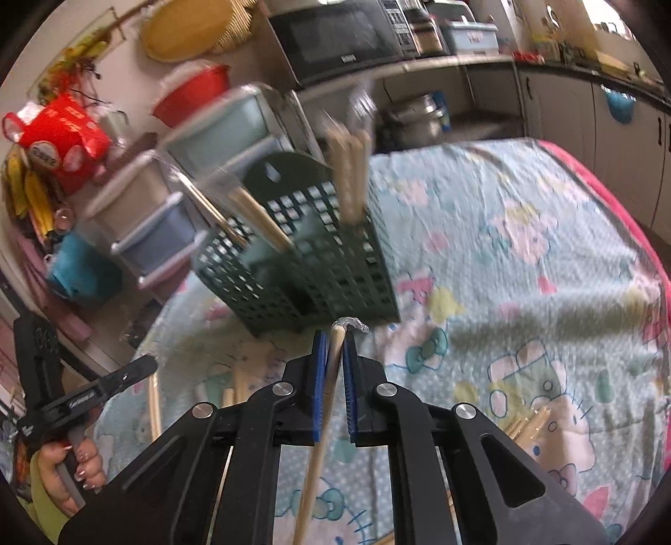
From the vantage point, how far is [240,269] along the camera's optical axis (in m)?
0.21

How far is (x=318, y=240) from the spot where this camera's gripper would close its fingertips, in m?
0.08

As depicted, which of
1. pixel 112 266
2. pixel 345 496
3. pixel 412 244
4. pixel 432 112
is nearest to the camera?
pixel 345 496

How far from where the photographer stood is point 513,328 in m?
0.17

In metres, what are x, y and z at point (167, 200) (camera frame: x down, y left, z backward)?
(-0.230, 0.506, -0.645)

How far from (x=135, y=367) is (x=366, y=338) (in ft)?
0.72

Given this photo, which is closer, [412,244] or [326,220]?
[326,220]

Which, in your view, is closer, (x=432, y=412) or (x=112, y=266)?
(x=432, y=412)

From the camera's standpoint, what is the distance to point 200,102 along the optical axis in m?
0.54

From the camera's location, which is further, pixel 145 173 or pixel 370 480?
pixel 145 173

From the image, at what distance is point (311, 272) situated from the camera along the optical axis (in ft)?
0.67

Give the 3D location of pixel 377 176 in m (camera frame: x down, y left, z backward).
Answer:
(-0.190, -0.085, -0.464)

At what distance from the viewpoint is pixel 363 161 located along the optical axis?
0.12 m

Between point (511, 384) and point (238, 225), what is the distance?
29.9 centimetres

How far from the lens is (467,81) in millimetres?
1034

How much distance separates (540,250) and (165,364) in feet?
1.65

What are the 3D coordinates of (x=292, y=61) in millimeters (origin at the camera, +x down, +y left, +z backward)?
(-592, 114, -523)

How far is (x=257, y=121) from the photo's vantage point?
626 millimetres

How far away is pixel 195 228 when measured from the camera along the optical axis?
2.478 ft

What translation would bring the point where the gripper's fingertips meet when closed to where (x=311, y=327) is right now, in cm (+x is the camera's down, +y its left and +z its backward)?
(1.6, 2.3, -13.1)

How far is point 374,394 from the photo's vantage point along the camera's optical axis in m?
0.08

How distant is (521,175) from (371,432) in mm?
435

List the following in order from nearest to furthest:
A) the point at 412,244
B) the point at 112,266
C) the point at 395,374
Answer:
the point at 395,374, the point at 412,244, the point at 112,266

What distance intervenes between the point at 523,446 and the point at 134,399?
0.47 metres

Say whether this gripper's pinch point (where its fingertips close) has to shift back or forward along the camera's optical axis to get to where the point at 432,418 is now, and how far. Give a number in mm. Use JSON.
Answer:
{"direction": "back", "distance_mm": 61}

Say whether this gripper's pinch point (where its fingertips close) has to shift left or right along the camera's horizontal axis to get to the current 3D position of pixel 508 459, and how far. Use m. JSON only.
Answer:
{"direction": "right", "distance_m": 0.046}

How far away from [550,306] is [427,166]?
14.02 inches
